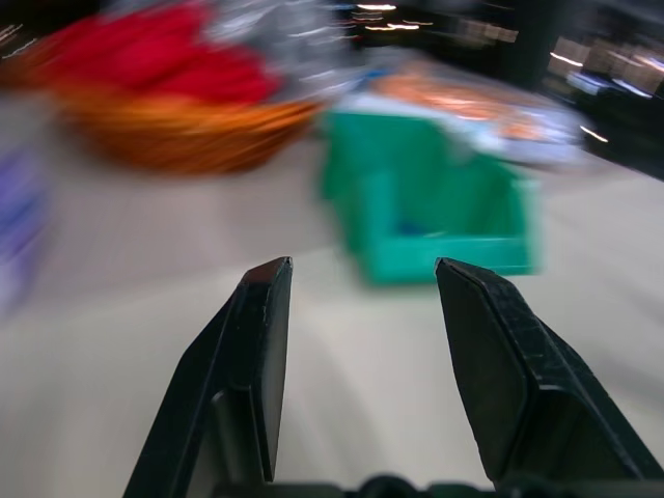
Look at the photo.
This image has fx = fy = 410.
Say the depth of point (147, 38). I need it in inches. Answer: Depth: 12.7 in.
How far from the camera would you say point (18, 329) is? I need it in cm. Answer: 19.1 cm.
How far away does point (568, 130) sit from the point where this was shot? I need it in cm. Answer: I'd estimate 51.3 cm.
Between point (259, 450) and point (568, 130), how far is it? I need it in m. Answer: Approximately 0.576 m.
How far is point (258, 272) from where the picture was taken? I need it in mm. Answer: The camera is 85 mm from point (258, 272).
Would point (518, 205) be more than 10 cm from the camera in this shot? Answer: Yes.
